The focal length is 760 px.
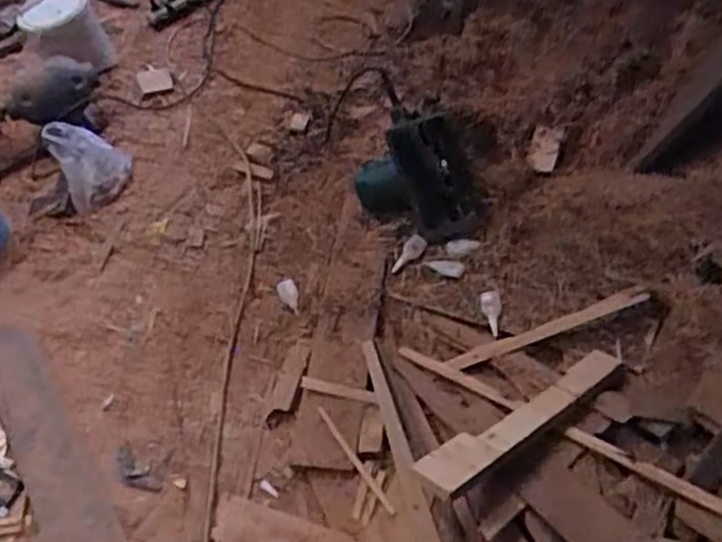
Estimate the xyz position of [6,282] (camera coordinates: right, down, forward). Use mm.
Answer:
(-758, 24, 1626)

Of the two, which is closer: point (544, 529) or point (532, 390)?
point (544, 529)

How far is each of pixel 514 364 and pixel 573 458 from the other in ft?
0.731

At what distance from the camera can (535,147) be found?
1.604m

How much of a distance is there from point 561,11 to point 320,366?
1.045m

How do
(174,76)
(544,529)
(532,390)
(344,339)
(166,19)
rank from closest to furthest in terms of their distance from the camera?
(544,529), (532,390), (344,339), (174,76), (166,19)

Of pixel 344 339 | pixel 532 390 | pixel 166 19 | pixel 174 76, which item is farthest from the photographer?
pixel 166 19

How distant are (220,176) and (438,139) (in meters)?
0.528

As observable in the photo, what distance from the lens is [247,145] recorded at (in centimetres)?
184.9

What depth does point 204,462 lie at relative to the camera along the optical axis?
131.2 centimetres

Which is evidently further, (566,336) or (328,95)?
(328,95)

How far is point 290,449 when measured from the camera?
129.8 centimetres

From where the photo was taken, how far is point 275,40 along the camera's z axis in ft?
6.917

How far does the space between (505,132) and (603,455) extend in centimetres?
78.2

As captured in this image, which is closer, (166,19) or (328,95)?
(328,95)

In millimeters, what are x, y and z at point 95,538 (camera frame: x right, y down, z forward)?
(-436, 440, 1250)

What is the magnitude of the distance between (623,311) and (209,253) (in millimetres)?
860

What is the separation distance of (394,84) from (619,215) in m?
0.734

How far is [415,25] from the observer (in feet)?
7.550

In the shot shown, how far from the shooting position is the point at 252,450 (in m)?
1.310

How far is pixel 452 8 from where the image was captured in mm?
2184

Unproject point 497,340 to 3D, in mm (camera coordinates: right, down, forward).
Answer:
(247, 125, 1374)

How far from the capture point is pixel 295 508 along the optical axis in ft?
4.074
